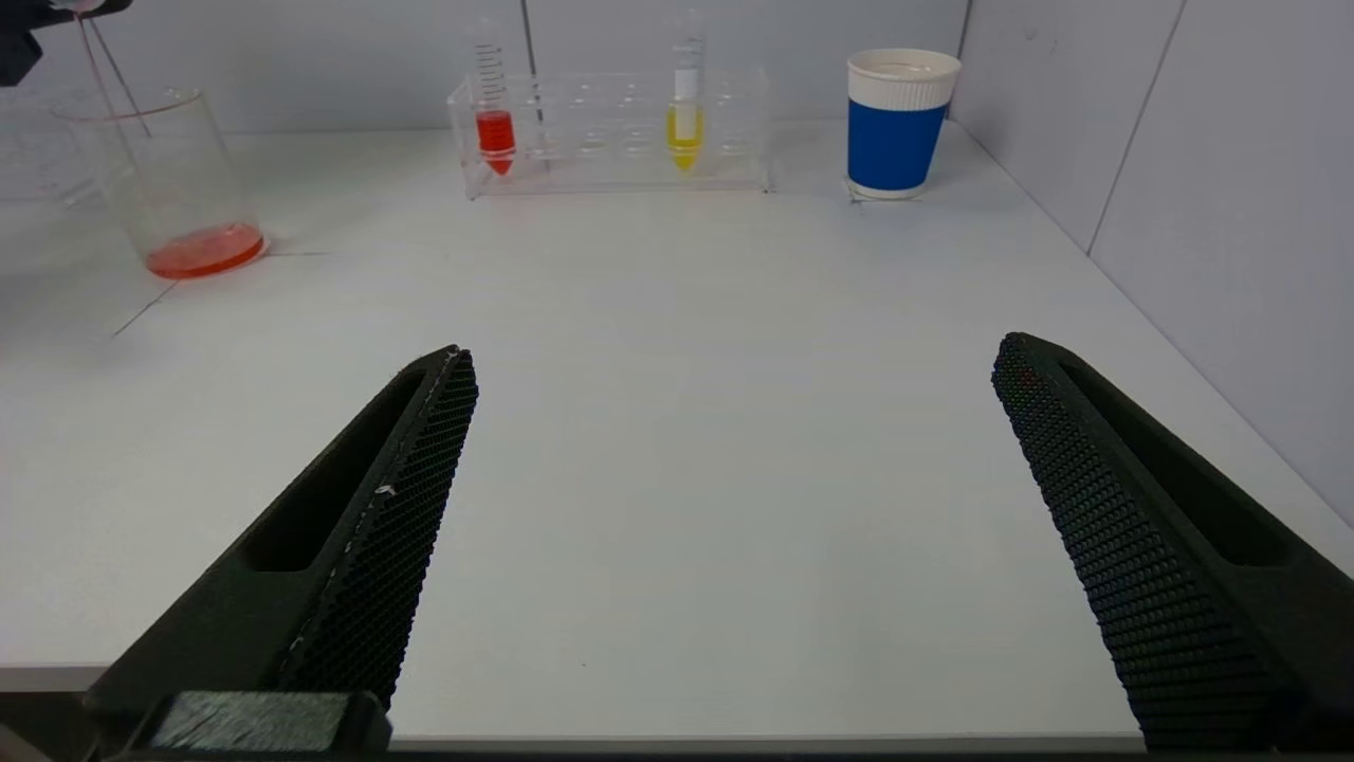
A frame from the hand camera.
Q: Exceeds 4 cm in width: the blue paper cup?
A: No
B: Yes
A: B
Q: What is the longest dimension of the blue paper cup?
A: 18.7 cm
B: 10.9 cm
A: B
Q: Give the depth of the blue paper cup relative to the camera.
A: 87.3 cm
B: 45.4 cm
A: B
